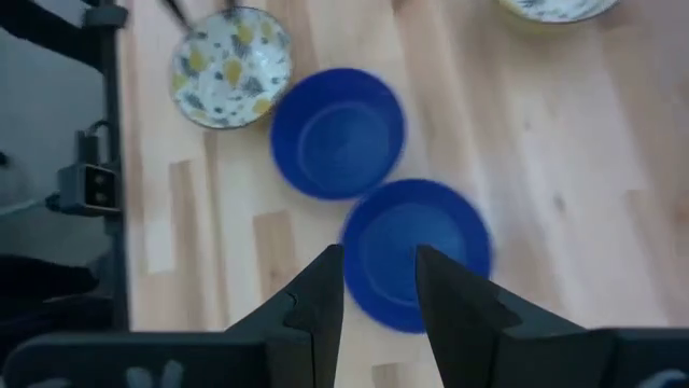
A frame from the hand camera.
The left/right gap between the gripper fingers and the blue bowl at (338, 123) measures 1.9 cm left.
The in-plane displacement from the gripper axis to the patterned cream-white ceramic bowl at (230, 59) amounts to 13.0 cm left and 6.1 cm up.
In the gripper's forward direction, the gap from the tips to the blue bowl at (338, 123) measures 25.0 cm.
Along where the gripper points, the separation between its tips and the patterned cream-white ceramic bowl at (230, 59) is 28.7 cm.
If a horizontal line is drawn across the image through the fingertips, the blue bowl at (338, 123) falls above it.
